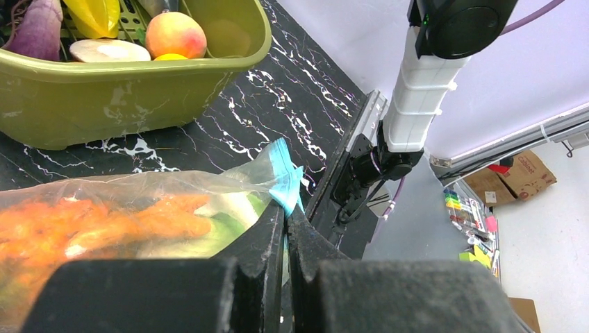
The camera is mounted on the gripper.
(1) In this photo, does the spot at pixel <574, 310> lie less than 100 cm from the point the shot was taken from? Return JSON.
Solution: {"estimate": false}
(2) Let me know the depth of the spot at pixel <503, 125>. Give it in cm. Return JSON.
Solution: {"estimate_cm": 71}
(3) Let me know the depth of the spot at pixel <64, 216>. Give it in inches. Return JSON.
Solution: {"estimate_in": 10}
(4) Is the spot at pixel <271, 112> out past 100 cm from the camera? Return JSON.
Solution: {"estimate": false}
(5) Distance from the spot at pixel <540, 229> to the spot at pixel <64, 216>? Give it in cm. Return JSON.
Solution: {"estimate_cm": 303}
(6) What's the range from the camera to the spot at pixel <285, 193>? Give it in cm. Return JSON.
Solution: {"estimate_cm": 14}
